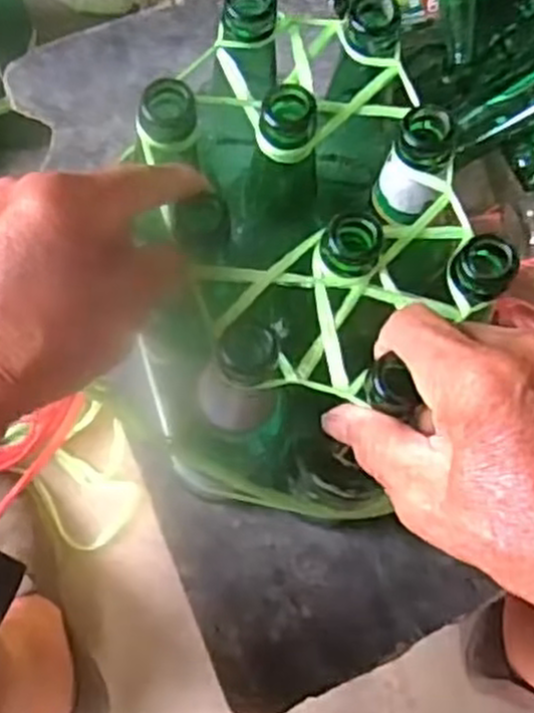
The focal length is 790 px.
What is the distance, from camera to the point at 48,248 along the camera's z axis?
0.280 m

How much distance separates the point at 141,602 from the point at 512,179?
59.8 centimetres

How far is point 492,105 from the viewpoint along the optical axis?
2.861 ft

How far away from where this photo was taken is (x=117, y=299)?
0.312 meters

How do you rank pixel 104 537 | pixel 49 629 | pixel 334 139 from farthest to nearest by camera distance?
pixel 104 537, pixel 49 629, pixel 334 139

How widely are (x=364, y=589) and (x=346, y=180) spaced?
28.4 centimetres

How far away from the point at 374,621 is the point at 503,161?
0.551 meters

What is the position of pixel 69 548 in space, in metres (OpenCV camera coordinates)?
(-0.194, 0.189, 0.770)

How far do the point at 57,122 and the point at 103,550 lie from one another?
409 mm

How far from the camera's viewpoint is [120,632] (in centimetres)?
76.8

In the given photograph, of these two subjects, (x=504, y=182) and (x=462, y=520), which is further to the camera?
(x=504, y=182)

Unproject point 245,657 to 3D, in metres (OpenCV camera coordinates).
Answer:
(-0.015, 0.208, 0.550)

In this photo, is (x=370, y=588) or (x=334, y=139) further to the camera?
(x=370, y=588)

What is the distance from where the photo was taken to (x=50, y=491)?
30.91 inches

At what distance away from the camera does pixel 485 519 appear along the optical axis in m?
0.286

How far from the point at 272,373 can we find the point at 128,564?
0.501 m

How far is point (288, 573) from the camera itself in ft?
1.855

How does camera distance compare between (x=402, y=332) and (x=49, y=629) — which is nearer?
(x=402, y=332)

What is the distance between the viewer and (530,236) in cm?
85.3

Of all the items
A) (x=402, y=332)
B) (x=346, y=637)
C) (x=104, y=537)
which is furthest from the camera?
(x=104, y=537)

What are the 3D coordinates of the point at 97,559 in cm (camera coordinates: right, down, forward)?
(-16.8, 20.1, 77.7)

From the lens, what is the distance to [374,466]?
0.326m

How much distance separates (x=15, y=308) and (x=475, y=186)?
0.746 m
